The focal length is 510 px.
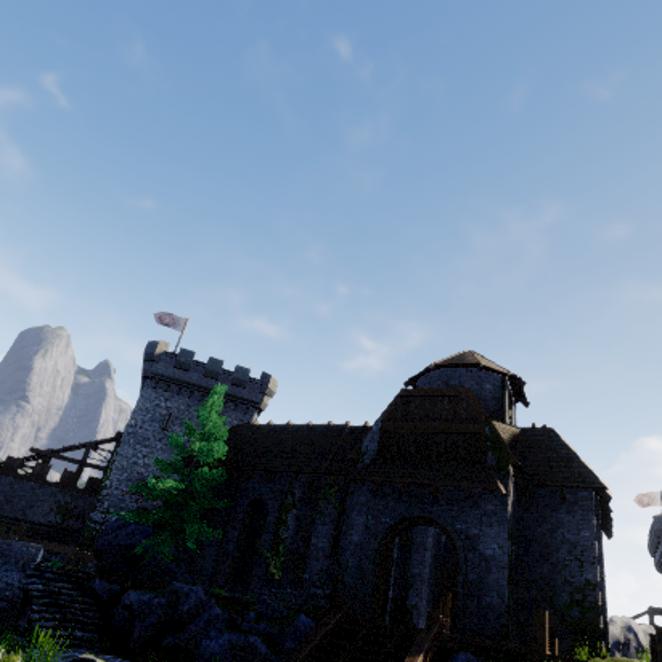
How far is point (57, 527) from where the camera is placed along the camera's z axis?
135 ft

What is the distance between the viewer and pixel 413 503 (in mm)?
19649

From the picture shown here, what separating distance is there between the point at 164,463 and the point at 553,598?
17659 mm

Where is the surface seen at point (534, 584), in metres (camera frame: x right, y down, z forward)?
(7.81, 9.74, 19.02)

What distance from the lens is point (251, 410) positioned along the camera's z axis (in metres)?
47.5

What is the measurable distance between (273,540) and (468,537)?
1016 centimetres

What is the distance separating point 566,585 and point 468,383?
9.57 meters

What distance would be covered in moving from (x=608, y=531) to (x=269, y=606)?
640 inches

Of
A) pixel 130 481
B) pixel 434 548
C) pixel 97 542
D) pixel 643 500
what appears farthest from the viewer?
pixel 643 500

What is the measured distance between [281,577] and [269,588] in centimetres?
73

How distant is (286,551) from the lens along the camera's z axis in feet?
78.6

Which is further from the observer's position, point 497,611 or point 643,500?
point 643,500

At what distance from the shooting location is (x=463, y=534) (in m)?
18.3

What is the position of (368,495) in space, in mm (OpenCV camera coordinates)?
(1624, 6710, 20582)

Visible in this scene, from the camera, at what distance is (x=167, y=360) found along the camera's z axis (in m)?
46.5

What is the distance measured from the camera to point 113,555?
2365cm

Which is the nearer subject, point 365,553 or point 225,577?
point 365,553

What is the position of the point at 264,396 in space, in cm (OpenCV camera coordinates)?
(-581, 622, 4781)

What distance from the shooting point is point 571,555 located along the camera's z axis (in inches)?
746

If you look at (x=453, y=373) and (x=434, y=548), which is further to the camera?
(x=434, y=548)

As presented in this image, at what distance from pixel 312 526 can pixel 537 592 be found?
10.2 metres

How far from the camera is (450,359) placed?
26.9m

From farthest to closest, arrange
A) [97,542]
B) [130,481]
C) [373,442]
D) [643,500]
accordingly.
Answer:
[643,500] → [130,481] → [97,542] → [373,442]
